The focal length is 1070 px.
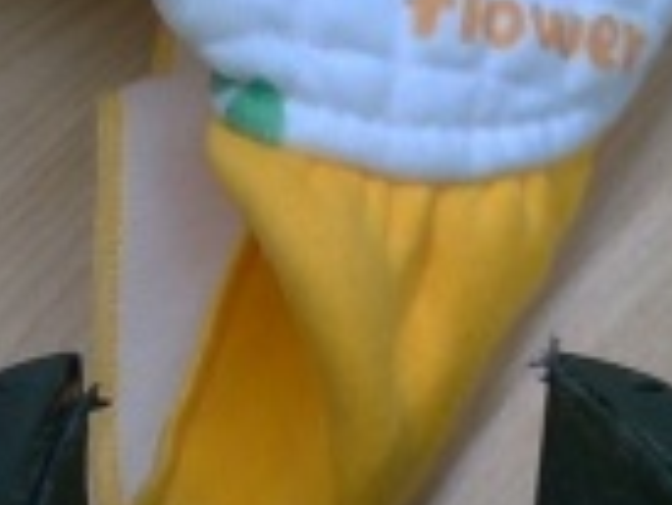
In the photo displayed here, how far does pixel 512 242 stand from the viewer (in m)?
0.128

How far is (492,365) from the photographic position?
0.477 feet

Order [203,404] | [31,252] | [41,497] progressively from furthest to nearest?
[31,252]
[203,404]
[41,497]

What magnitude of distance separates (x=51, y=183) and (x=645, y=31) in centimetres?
8.2

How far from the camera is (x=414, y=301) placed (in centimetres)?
12.4

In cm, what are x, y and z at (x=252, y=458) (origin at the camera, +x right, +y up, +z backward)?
(-1.0, -2.4, -12.3)

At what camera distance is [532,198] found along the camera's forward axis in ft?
0.425

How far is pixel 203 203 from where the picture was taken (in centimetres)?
12.9

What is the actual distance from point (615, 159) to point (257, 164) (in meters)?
0.069

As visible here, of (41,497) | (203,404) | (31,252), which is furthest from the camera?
(31,252)

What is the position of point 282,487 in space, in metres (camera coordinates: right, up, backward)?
(-0.006, -0.027, -0.122)

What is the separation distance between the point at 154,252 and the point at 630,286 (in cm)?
6.7

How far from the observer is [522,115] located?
0.128 meters

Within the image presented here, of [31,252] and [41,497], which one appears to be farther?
[31,252]

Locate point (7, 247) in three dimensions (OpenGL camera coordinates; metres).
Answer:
(-0.047, 0.001, -0.148)

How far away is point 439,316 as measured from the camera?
0.124m

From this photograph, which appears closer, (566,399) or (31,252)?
(566,399)

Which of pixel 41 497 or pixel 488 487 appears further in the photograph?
pixel 488 487

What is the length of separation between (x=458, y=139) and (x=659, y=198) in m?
0.051

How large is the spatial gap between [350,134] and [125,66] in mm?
61

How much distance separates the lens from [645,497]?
0.271ft

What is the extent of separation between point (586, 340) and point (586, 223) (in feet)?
0.064

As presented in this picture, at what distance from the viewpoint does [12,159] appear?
156 mm
